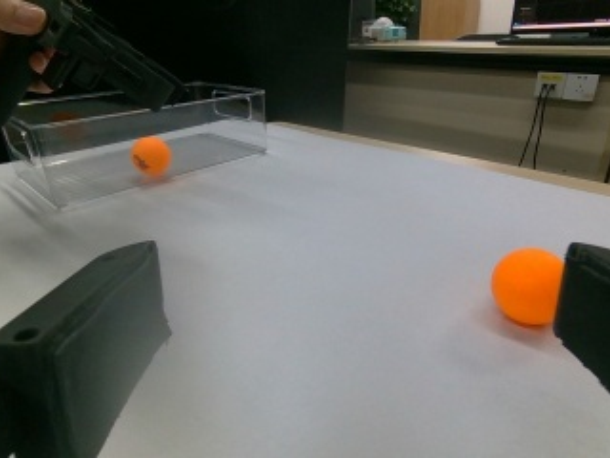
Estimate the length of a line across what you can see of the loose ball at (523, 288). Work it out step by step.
Physical size ≈ 3.8 cm
Edges: (518, 322), (531, 249)
Size in the image = √((531 - 518)² + (322 - 249)²) = 74 px
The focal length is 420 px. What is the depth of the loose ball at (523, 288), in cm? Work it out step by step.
Depth = focal length × physical size / size in the image = 420 × 3.8 / 74 = 21.6 cm
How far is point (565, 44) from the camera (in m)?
1.327
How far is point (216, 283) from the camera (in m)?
0.266
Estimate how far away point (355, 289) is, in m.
0.257
